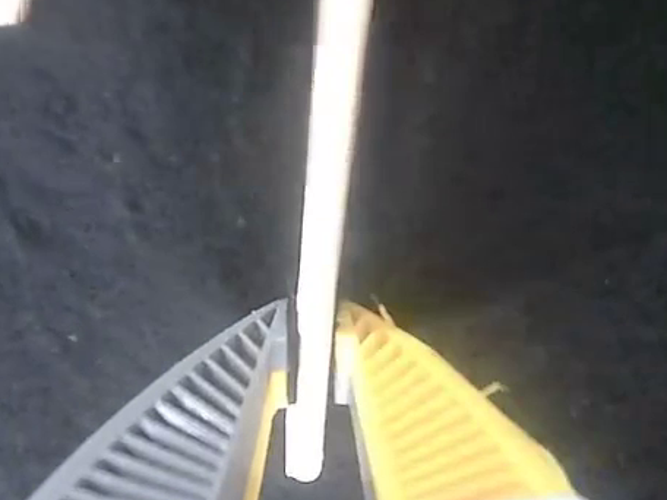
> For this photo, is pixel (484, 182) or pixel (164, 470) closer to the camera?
pixel (164, 470)
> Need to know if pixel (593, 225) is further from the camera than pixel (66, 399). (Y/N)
N
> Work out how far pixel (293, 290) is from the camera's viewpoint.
approximately 12.0 centimetres
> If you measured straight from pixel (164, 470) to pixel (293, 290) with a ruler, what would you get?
approximately 4.0 centimetres
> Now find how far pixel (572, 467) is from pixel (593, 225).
approximately 5.4 centimetres
